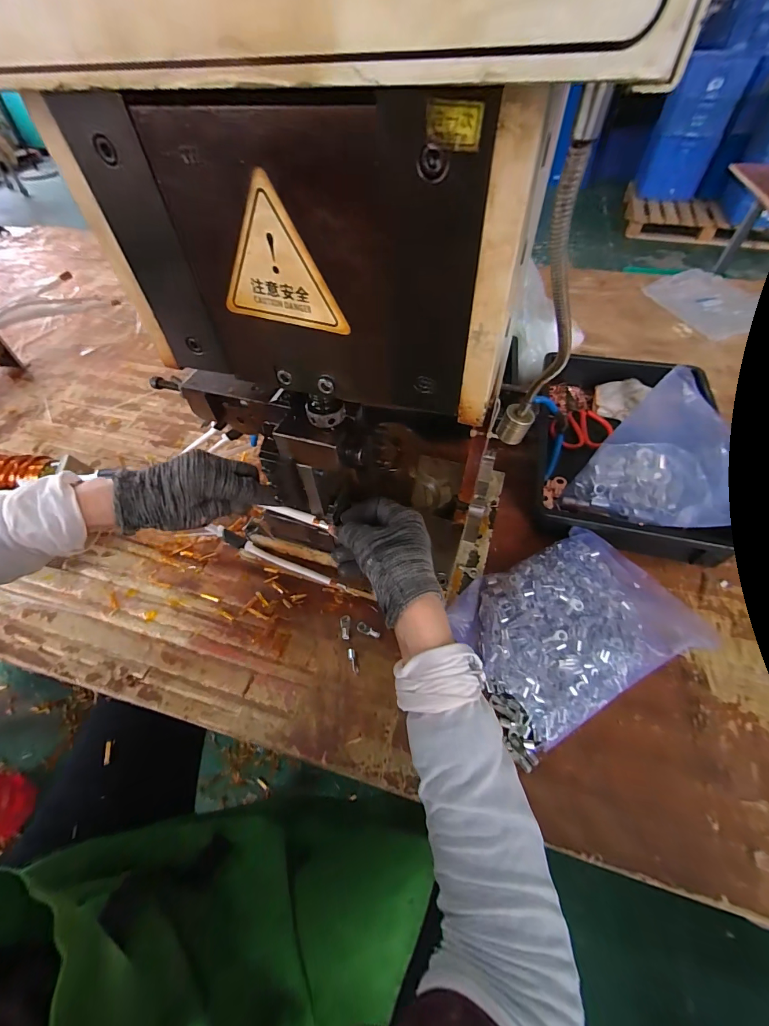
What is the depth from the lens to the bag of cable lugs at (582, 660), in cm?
42.9
